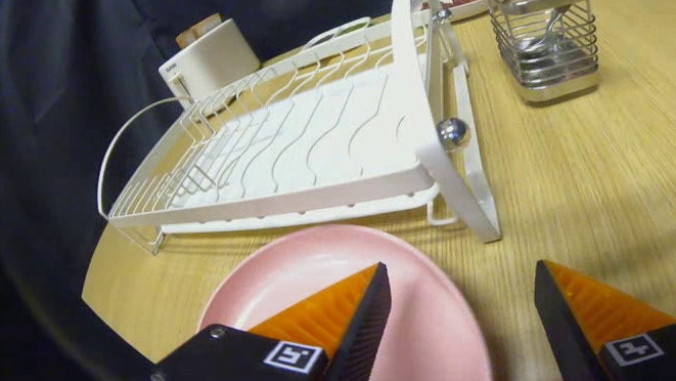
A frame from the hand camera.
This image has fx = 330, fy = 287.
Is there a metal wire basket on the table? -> Yes, there is a metal wire basket near the top right.
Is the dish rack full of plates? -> No
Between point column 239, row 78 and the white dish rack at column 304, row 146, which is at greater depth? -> Point column 239, row 78 lies farther out.
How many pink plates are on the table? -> One
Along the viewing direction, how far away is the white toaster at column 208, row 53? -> Close to 58.6 cm.
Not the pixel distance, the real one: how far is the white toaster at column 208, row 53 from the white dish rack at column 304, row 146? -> My estimate is 41.4 cm.
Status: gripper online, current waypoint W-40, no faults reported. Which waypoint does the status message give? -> W-40
